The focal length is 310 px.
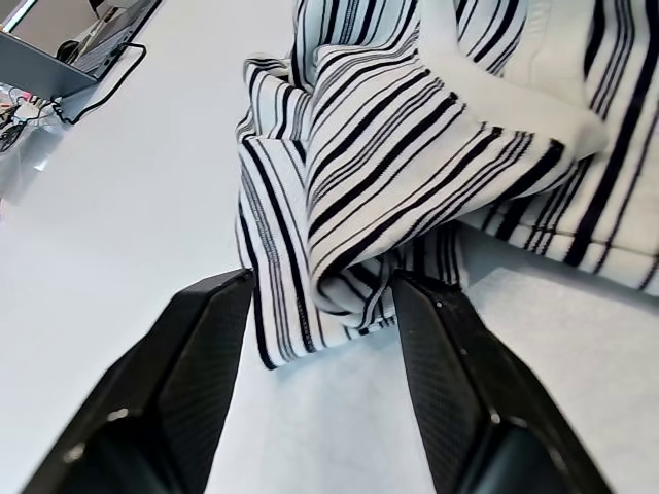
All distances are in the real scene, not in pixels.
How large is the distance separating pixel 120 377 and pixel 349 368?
0.242 ft

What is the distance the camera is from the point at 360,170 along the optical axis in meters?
0.110

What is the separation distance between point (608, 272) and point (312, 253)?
8.3 centimetres

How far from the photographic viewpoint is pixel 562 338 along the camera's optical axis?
8.7 cm

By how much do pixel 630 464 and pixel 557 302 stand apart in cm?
4.1

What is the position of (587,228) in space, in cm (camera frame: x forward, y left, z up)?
(8.9, -7.3, 1.0)

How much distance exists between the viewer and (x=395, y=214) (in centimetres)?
9.5

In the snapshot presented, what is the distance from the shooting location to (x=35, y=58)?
464 mm

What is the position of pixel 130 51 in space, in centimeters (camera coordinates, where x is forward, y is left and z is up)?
(50.1, 32.6, 34.3)

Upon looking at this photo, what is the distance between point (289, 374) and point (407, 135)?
9.9cm

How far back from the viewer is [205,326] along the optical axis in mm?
67

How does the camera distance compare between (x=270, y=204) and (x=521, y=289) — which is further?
(x=270, y=204)

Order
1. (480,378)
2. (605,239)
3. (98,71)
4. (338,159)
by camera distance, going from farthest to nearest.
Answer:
(98,71) → (338,159) → (605,239) → (480,378)

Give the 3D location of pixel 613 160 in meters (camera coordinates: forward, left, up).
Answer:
(0.092, -0.083, 0.031)

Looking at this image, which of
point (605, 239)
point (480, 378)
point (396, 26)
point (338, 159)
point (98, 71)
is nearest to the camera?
point (480, 378)

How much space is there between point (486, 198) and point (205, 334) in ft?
0.268

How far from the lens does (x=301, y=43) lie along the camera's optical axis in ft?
0.558

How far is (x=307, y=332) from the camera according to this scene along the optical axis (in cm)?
12.2

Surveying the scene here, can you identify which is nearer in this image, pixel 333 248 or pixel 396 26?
pixel 333 248

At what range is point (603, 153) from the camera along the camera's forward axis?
0.094 meters

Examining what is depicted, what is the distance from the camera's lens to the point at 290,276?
135 millimetres

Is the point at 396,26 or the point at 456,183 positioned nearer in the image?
the point at 456,183

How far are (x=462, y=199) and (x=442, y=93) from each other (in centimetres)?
4.9
